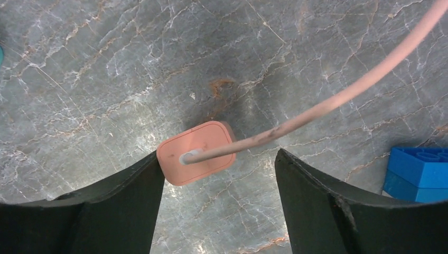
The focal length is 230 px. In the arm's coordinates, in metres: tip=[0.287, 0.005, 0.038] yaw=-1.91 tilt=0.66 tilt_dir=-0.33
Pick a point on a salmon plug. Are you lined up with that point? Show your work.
Salmon plug: at (196, 152)
Going straight down, the gripper lands at: (220, 153)
Gap right in the image ≈ -0.012 m
Gap up in the image ≈ 0.008 m
Image right, in the arm's axes = (cos(yaw), sin(yaw)) = (cos(-1.91), sin(-1.91)) = (-0.333, -0.943)
Image up, in the arm's axes = (-sin(yaw), cos(yaw)) = (0.943, -0.333)
Move = gap right × image right + gap up × image up = -0.012 × (-0.333, -0.943) + 0.008 × (0.943, -0.333) = (0.012, 0.009) m
Goal = tip + move = (0.287, 0.005) + (0.012, 0.009) = (0.299, 0.014) m
Distance to move = √(0.012² + 0.009²) = 0.015 m
Lined up (within 0.02 m)? 0.015 < 0.02, so yes
